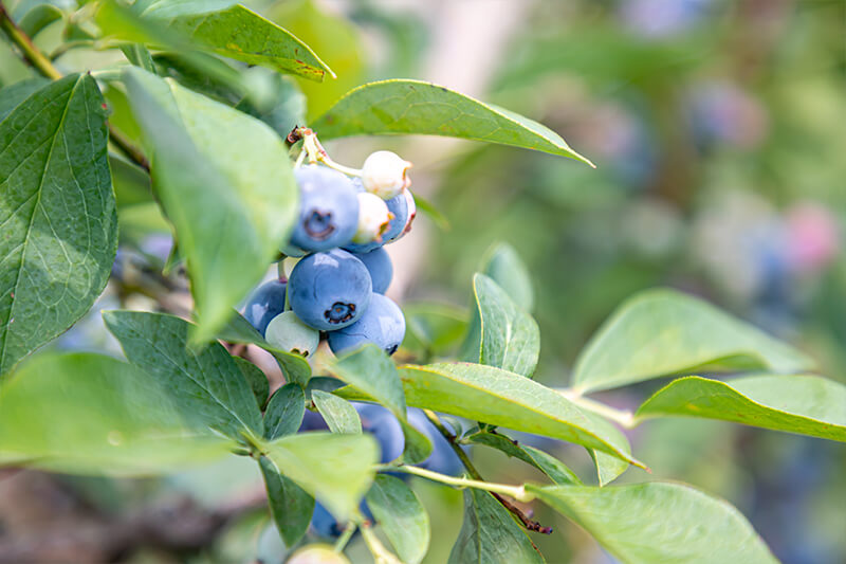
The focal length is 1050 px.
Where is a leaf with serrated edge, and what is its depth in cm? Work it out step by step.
Position in the image: (433, 117)
Edges: (329, 109), (591, 164)
Span in the image = √((591 - 329)² + (164 - 109)²) = 268 px
Actual span ≈ 5.1 cm
Depth = focal length · actual span / span in the image = 1050 · 5.1 / 268 = 20.0 cm
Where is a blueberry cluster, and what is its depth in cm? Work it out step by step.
Position in the image: (339, 261)
Edges: (304, 355), (382, 151)
Span in the image = √((382 - 304)² + (355 - 151)²) = 218 px
Actual span ≈ 3.9 cm
Depth = focal length · actual span / span in the image = 1050 · 3.9 / 218 = 18.8 cm
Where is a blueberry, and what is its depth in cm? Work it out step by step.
Position in the image: (325, 210)
Edges: (324, 250), (325, 167)
Span in the image = √((325 - 324)² + (250 - 167)²) = 83 px
Actual span ≈ 1.4 cm
Depth = focal length · actual span / span in the image = 1050 · 1.4 / 83 = 17.7 cm
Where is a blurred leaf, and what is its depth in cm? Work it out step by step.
Position in the image: (504, 403)
Edges: (337, 390), (640, 465)
Span in the image = √((640 - 337)² + (465 - 390)²) = 312 px
Actual span ≈ 5.2 cm
Depth = focal length · actual span / span in the image = 1050 · 5.2 / 312 = 17.5 cm
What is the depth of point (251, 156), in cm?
15.6
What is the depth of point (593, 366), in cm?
27.7
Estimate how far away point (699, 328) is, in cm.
29.4
